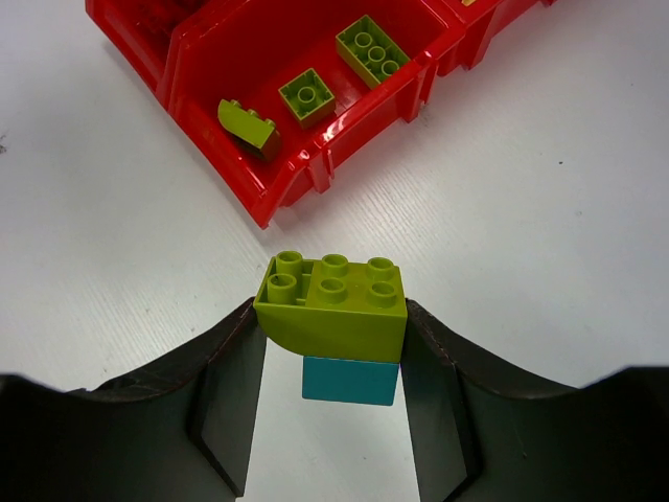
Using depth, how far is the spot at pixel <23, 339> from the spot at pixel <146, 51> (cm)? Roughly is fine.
24 centimeters.
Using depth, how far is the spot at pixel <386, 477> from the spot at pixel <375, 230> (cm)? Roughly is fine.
17 centimeters.
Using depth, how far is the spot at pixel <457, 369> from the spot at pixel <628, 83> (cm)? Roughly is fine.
35 centimeters.
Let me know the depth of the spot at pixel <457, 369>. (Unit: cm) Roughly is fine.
8 centimeters.
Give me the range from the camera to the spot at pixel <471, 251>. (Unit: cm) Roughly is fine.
30 centimeters.
